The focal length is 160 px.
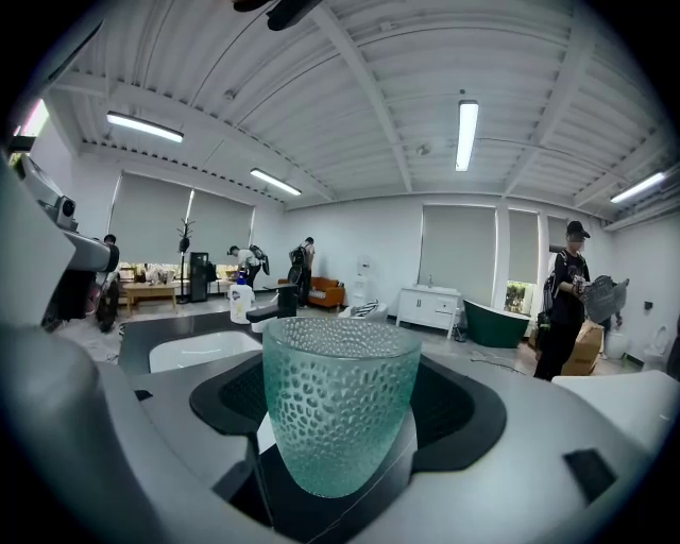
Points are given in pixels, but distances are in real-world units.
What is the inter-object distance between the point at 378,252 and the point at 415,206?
1.295 metres

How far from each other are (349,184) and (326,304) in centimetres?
272.9

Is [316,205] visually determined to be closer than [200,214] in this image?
No

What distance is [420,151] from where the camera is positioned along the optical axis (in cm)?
153.6

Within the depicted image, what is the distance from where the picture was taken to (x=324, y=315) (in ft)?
10.522

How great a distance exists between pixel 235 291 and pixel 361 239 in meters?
3.395

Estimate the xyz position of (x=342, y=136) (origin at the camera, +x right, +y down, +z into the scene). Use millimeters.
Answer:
(10, -1982, 1879)

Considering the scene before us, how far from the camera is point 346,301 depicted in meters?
3.841

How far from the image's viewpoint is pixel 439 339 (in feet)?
7.342

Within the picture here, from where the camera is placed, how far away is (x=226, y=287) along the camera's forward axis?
350.2 centimetres

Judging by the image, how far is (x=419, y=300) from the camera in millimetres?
2573

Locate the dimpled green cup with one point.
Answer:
(339, 404)

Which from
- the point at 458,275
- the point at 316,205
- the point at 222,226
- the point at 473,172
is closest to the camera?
the point at 473,172

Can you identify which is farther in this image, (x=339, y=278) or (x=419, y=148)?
(x=339, y=278)

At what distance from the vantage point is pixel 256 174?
2.346 meters

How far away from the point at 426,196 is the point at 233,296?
148.25 inches

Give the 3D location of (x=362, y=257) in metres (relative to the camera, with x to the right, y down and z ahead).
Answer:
(0.456, -0.364, 3.452)

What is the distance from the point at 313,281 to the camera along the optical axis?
13.408ft
